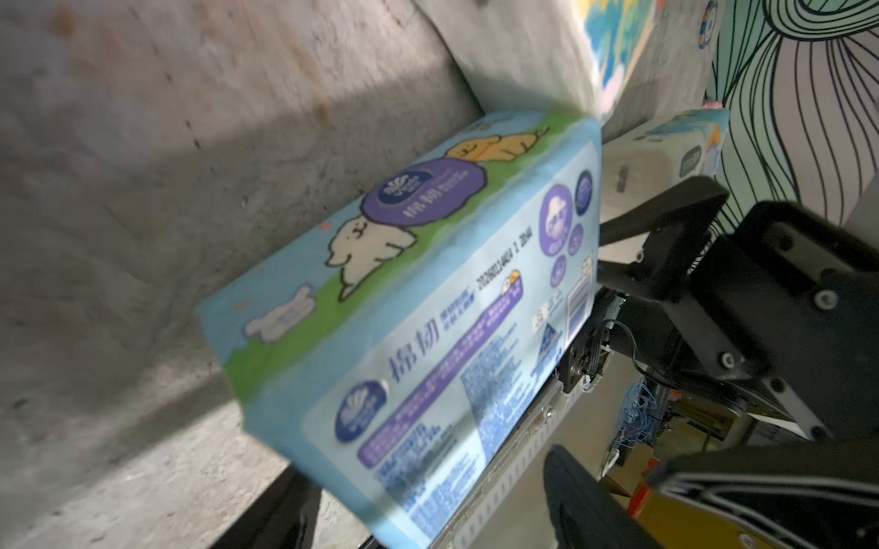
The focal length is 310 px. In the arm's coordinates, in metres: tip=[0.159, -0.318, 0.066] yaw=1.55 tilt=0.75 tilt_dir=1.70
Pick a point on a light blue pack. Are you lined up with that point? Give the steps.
Light blue pack: at (389, 340)
Where the gripper would land if lowered vertically: (434, 454)
Offset right in the image ≈ -0.013 m
Offset up in the image ≈ 0.044 m
Image right, in the arm's axes = (cos(yaw), sin(yaw)) = (cos(1.55), sin(1.55)) = (0.021, 1.000)
Image up, in the arm's axes = (-sin(yaw), cos(yaw)) = (-1.000, 0.021)
Move = offset right · image right + offset up · image up = -0.013 · (0.021, 1.000) + 0.044 · (-1.000, 0.021) = (-0.044, -0.012) m
New position = tip + move = (0.159, -0.318) + (-0.044, -0.012) = (0.115, -0.330) m
Length of the move = √((-0.044)² + (-0.012)²) = 0.046 m
Lined up (within 0.02 m)? 0.046 ≥ 0.02, so no
